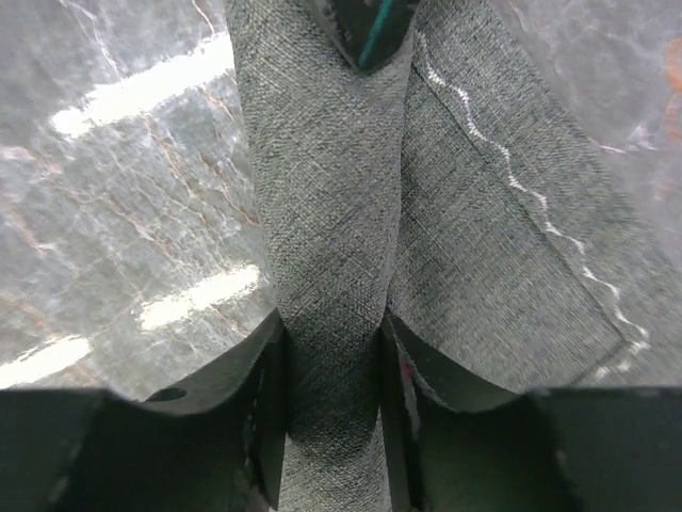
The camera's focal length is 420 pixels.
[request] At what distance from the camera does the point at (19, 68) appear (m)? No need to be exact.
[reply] It's 0.13m away.
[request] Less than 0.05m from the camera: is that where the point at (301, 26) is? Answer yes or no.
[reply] No.
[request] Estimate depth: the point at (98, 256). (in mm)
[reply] Estimated at 146mm.
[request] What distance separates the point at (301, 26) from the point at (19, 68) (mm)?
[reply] Looks like 96mm.
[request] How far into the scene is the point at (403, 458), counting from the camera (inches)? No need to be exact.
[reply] 4in or so.
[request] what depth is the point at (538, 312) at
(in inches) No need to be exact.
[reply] Maybe 6in.
